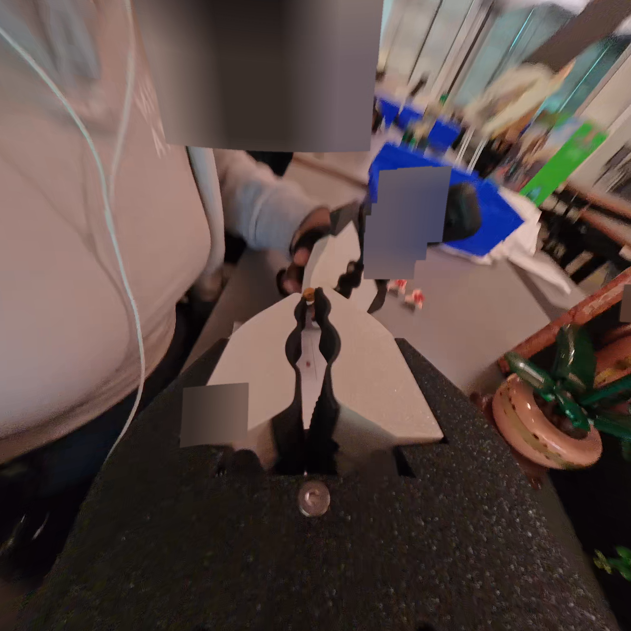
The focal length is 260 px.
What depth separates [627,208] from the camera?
73.02 inches

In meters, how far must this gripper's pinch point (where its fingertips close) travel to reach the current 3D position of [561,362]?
0.256

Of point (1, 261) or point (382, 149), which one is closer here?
point (1, 261)

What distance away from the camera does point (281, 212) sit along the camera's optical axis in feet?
0.977

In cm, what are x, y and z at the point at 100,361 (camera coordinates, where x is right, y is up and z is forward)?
(-13.6, -2.9, 16.7)

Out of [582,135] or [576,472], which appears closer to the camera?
[576,472]

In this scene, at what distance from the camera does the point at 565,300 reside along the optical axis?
1.904ft

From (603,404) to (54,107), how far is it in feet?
1.422

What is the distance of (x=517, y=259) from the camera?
64.2 centimetres

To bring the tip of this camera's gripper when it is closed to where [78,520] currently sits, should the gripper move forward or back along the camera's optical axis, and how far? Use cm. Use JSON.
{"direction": "back", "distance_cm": 9.3}

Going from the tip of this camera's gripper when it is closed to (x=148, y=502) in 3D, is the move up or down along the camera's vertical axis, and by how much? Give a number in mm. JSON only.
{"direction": "down", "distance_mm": 47}

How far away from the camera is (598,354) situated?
0.260 metres

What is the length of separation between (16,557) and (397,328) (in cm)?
40.1

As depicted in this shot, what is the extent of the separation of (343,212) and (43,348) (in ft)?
0.650

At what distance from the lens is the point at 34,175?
0.396ft

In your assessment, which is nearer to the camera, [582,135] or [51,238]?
[51,238]

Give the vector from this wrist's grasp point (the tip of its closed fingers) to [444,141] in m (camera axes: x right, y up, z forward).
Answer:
(0.683, 0.907, 1.252)

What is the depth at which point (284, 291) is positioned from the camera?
28.0 centimetres

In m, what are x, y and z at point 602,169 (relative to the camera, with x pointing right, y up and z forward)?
(4.590, 2.333, 4.237)

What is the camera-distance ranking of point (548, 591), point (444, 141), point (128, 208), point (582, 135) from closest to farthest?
point (548, 591) < point (128, 208) < point (582, 135) < point (444, 141)

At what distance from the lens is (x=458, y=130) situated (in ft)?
4.460

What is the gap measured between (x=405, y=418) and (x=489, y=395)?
28.3 cm

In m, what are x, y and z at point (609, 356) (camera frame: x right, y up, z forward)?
(0.279, -0.039, 0.251)

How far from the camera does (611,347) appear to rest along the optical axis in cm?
25.3

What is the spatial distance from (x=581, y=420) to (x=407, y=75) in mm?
6800

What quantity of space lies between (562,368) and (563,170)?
84.1 centimetres

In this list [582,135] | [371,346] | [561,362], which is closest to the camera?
[371,346]
